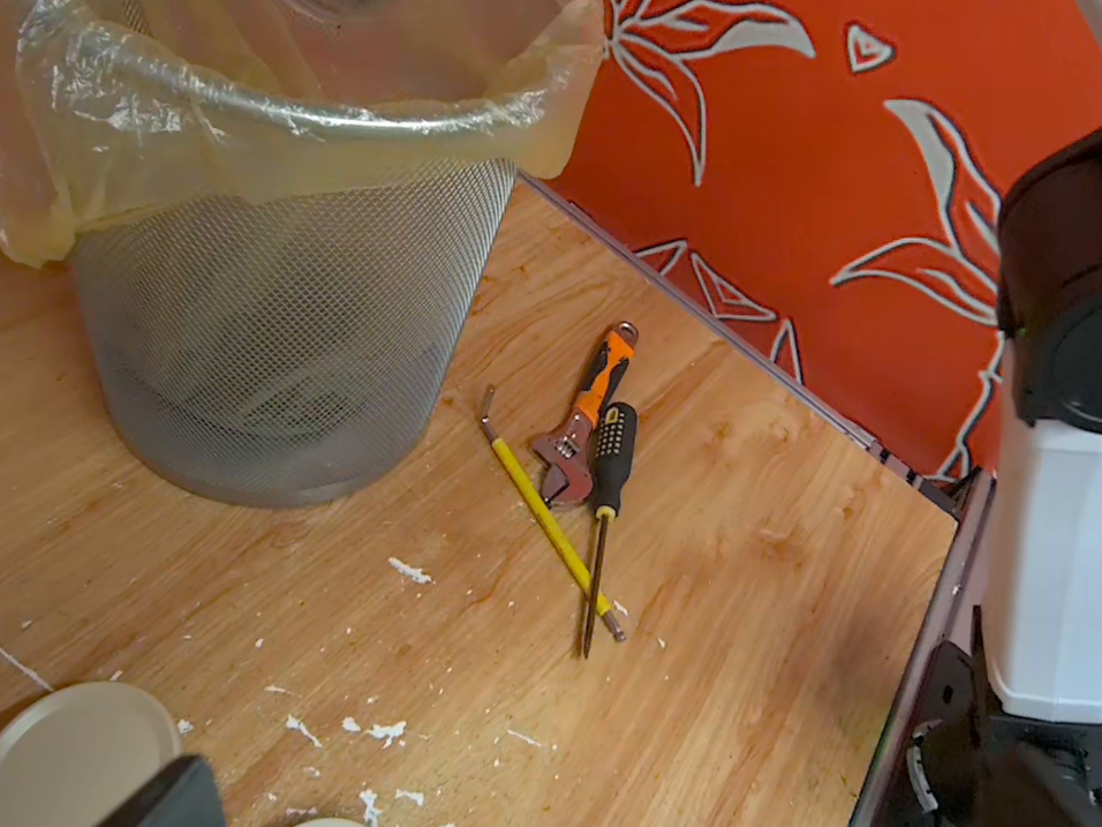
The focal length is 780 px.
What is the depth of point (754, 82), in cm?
72.4
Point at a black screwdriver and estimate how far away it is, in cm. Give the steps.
Location: (617, 423)
Edges: (584, 656), (619, 402)
Size in pixels = √((619 − 584)² + (656 − 402)²) = 256 px
Physical size ≈ 18.3 cm
Depth = focal length × physical size / size in pixels = 780 × 18.3 / 256 = 55.8 cm
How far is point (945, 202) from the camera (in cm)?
67.2
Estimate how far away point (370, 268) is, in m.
0.368
